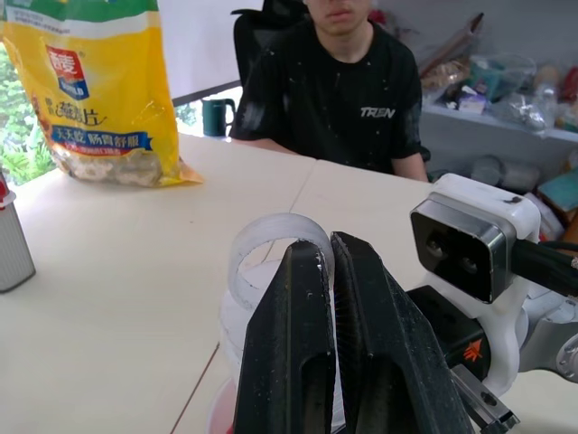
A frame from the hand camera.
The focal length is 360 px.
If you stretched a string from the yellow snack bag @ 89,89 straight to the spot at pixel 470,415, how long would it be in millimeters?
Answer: 461
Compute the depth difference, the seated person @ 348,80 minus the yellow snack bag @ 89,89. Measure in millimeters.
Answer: 462
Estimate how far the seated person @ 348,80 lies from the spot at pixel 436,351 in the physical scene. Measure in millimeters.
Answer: 889
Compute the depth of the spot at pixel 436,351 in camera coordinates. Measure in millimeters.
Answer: 63
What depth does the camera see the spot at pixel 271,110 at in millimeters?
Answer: 879
